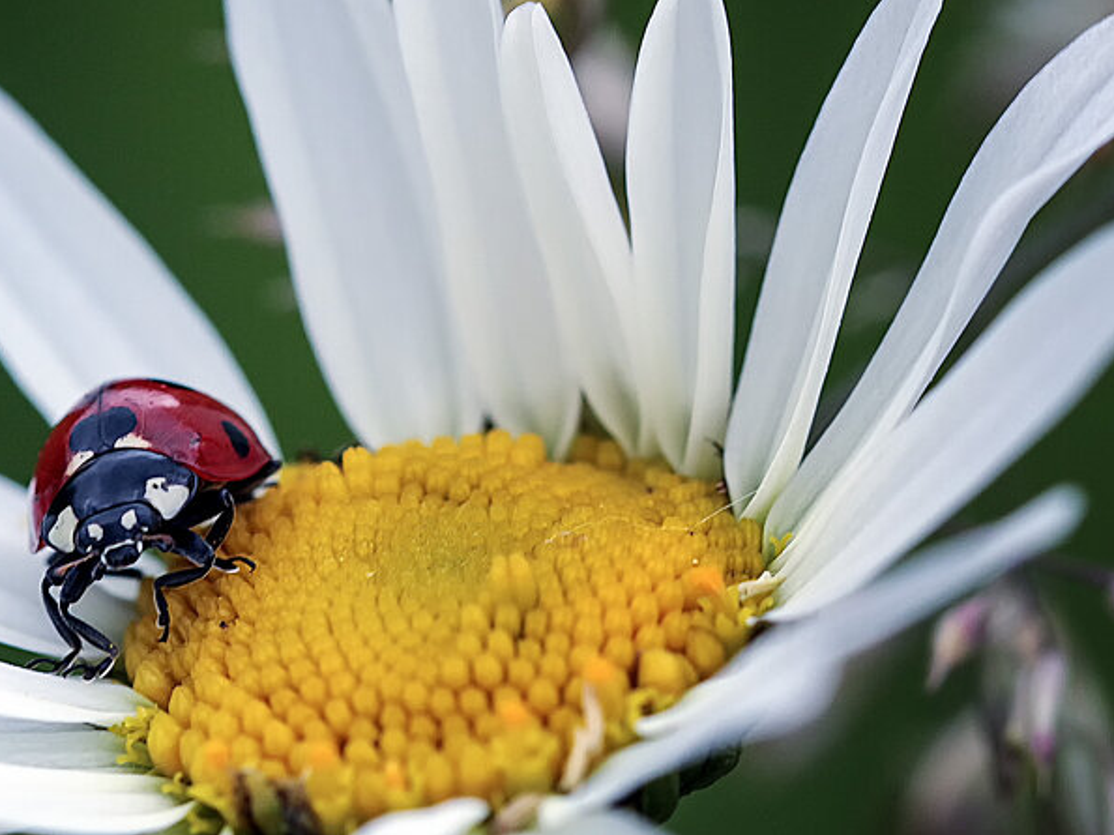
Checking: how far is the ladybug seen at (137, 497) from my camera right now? 8.8 centimetres.
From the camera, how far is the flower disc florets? 8.4 centimetres.
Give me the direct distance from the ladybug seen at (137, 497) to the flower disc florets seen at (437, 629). 0.9 centimetres.
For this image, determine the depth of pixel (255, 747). 8.3 centimetres.
